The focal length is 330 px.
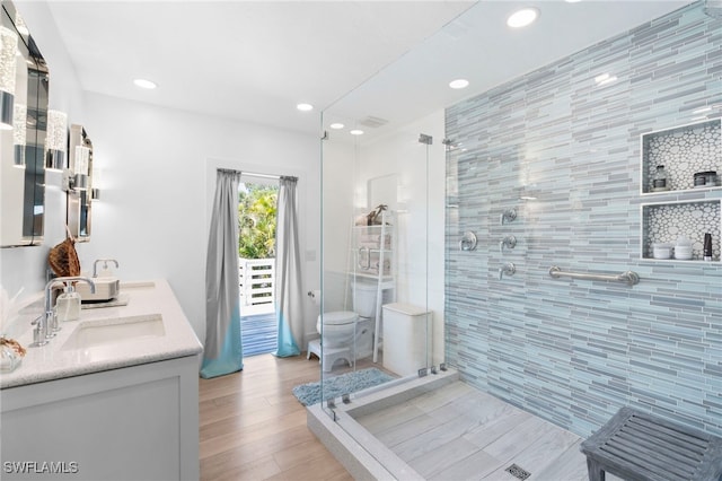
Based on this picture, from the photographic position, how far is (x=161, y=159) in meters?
2.99

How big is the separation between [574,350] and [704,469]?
81cm

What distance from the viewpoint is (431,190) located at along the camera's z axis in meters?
2.77

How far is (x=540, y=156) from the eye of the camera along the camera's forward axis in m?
2.25

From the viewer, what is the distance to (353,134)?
97.7 inches

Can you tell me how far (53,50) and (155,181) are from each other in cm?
126

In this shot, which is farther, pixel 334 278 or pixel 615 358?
pixel 334 278

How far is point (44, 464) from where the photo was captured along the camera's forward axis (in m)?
0.99

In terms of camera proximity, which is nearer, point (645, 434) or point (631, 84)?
point (645, 434)

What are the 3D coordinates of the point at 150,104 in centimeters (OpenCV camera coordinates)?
(-187, -121, 293)

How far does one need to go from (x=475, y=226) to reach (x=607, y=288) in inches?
38.3

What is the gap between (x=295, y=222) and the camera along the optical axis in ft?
12.0

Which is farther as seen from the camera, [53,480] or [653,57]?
[653,57]

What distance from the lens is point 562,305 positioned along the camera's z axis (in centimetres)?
217

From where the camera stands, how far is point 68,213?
2.10 meters

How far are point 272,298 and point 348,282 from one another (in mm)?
2361

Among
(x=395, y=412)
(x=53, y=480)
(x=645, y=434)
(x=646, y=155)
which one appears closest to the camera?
(x=53, y=480)

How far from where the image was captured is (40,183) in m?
1.42

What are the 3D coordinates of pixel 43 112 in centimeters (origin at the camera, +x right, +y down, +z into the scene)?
(-140, -57, 146)

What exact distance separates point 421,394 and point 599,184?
1.86m

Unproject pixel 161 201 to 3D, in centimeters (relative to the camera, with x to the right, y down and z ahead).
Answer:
(-181, -35, 299)

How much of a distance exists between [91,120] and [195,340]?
8.20 feet

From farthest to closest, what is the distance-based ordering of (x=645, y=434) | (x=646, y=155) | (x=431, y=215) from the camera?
(x=431, y=215) > (x=646, y=155) > (x=645, y=434)
